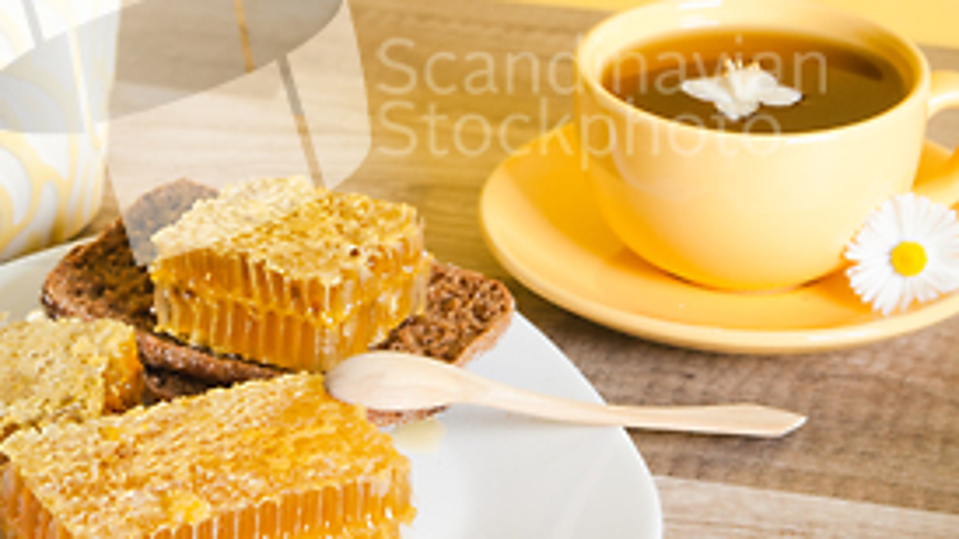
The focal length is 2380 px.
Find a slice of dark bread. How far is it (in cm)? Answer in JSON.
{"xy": [201, 369], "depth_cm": 61.3}
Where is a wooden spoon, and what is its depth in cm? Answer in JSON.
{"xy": [474, 390], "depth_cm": 59.4}
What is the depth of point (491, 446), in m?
0.594
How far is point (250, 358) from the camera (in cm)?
61.0
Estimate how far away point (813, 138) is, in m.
0.622
